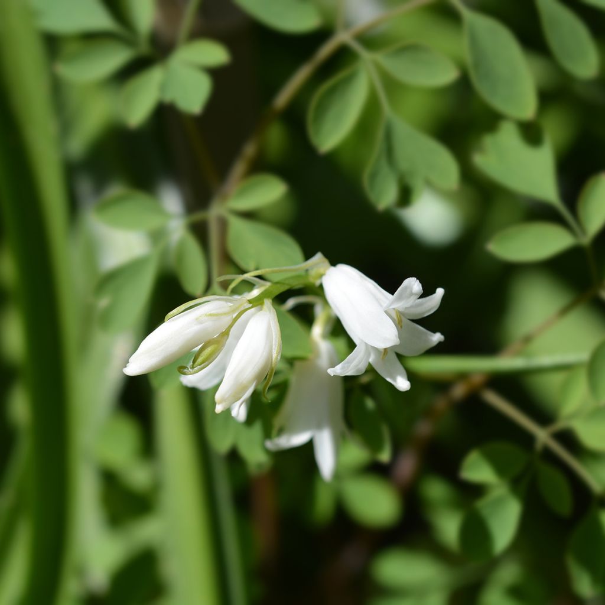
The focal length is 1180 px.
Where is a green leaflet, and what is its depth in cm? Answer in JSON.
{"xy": [499, 67], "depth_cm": 19.5}
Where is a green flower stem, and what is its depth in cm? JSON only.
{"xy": [490, 363], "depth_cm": 19.4}
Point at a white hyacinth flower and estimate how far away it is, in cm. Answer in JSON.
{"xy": [313, 407], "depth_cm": 17.7}
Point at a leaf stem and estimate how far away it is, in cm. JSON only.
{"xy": [540, 435], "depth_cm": 19.4}
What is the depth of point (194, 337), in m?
0.156
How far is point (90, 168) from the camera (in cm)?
25.7
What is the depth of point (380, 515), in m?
0.243
